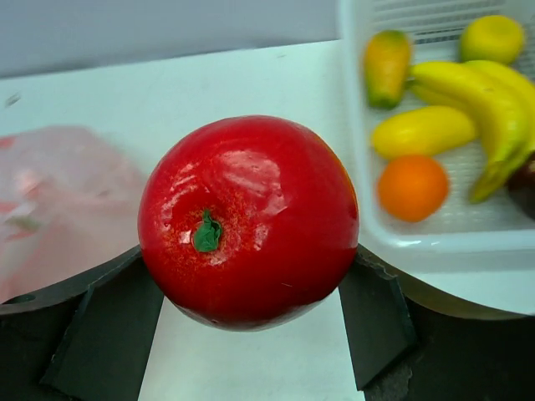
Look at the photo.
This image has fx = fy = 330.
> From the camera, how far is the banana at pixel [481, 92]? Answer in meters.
0.363 m
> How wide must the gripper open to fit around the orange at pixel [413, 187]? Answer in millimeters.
70 mm
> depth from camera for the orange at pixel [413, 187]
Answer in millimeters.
346 mm
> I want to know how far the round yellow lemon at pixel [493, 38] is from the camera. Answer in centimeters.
38.7 cm
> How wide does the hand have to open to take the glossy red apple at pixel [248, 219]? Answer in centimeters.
7.2 cm
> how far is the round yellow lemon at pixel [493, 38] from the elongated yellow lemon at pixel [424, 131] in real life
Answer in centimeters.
14.4 cm
